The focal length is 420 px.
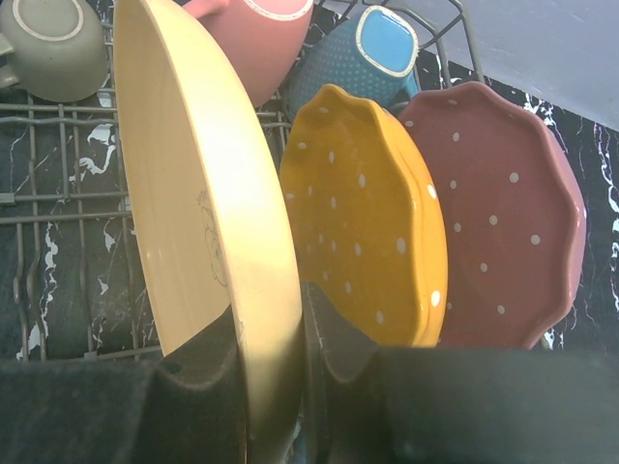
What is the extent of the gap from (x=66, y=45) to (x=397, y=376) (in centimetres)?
31.0

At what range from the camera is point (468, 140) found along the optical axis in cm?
28.7

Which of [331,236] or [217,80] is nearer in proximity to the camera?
[217,80]

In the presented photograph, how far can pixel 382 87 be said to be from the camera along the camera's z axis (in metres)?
0.306

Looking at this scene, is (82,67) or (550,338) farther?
(550,338)

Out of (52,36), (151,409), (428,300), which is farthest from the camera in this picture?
(52,36)

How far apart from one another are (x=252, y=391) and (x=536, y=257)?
0.207 meters

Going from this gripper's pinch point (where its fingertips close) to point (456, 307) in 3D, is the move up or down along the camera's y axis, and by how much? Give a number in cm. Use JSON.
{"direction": "down", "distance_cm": 3.3}

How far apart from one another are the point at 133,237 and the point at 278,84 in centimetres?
16.6

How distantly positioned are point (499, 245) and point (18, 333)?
0.319 meters

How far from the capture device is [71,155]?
304 mm

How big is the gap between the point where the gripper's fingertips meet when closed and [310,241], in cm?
16.7

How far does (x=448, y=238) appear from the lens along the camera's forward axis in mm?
314

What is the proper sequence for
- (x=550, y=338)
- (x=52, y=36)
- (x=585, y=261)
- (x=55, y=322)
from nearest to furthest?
(x=52, y=36) → (x=55, y=322) → (x=550, y=338) → (x=585, y=261)

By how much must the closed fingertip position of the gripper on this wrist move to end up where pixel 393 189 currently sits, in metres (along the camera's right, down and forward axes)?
(0.047, -0.039, 0.042)

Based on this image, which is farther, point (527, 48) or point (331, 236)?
point (527, 48)

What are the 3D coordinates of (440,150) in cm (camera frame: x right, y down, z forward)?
(9.6, -6.0, 31.5)

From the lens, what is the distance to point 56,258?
0.286m

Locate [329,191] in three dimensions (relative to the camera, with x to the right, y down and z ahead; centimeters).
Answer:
(1.3, -2.7, 28.0)

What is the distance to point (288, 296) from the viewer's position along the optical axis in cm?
9.8

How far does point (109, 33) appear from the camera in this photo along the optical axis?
0.336 meters

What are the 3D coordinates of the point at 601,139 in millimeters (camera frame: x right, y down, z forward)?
(392, -124, 582)

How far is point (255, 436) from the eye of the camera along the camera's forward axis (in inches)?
3.65

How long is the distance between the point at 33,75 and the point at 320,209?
21.5 centimetres

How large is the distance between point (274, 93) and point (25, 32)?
18.5 centimetres

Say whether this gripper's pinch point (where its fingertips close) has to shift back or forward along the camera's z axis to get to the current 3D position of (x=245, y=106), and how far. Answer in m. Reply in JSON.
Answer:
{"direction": "back", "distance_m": 0.045}

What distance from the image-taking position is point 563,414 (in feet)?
0.103
